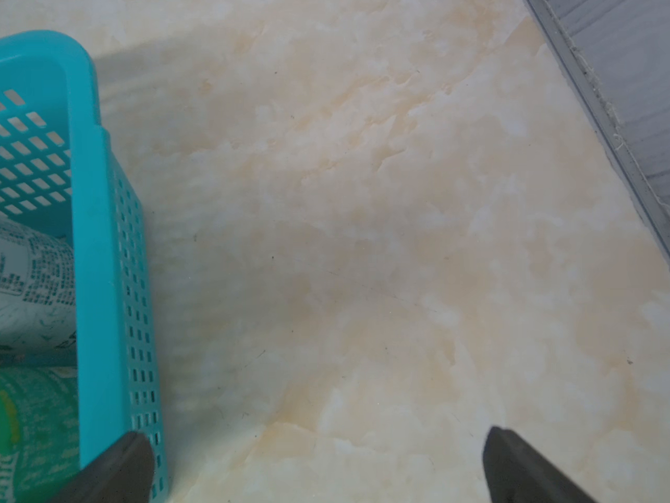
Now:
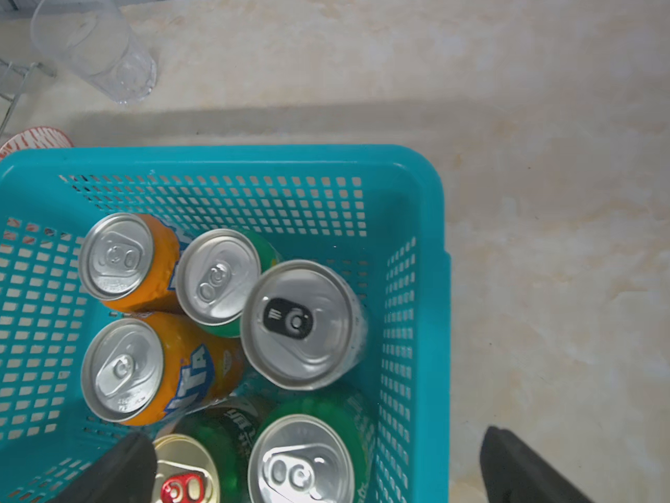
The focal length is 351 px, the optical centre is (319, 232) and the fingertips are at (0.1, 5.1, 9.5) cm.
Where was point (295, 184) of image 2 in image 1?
out of view
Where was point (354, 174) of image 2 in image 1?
[2, 86]
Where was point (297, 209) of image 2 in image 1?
out of view
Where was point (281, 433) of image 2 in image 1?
out of view
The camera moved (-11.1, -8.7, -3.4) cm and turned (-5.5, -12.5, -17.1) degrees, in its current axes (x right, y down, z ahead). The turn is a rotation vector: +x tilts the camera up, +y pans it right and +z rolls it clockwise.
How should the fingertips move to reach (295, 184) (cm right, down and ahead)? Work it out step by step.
In image 1: out of view, so can't triangulate
Estimated depth: about 24.6 cm
Right of the camera: about -1.6 cm
Down from the camera: about -3.1 cm
Offset = (right, down, depth) - fingertips = (-1.6, -3.1, 24.6) - (0.1, 5.1, 9.5) = (-1.7, -8.2, 15.1) cm
Between the fingers? no
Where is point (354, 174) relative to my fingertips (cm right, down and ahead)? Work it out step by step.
In image 1: (2, 86)
Lens distortion: small
Corrected for the turn = (2, 86) rotated by (5.5, 12.5, 17.1) degrees = (160, -1)
Shift in x = 160 - 354 = -194 px
Pixels from centre = 160 - 319 = -159 px
Depth = (focal length * move right - pixels from centre * move ahead) / shift = (351 * (-11.1) - (-159) * (-3.4)) / (-194) = (-3896.1 - 540.6) / (-194) = -4436.7 / (-194) = 22.9 cm
Right of the camera: about 2.3 cm
Down from the camera: about -3.5 cm
Offset = (right, down, depth) - fingertips = (2.3, -3.5, 22.9) - (0.1, 5.1, 9.5) = (2.2, -8.6, 13.4) cm
Between the fingers? no
